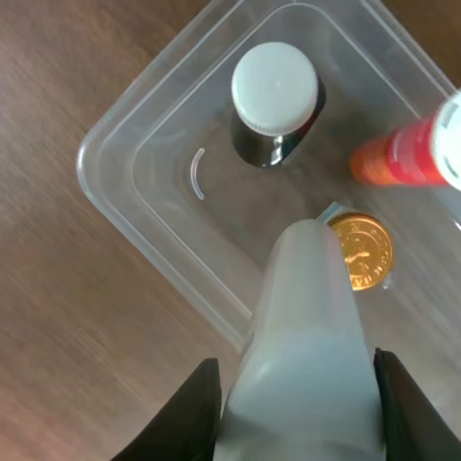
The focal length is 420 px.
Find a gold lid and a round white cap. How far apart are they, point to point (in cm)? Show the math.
Gold lid: at (364, 237), depth ≈ 20.9 cm
Round white cap: at (275, 77), depth ≈ 14.1 cm
Difference in the image plane ≈ 7.1 cm
Depth difference = 20.9 − 14.1 = 6.8 cm
Total distance = √(difference in the image plane² + depth difference²) = √(7.1² + 6.8²) = 9.8 cm
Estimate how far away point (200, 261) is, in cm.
26.8
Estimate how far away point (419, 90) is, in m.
0.255
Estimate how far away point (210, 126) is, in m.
0.257
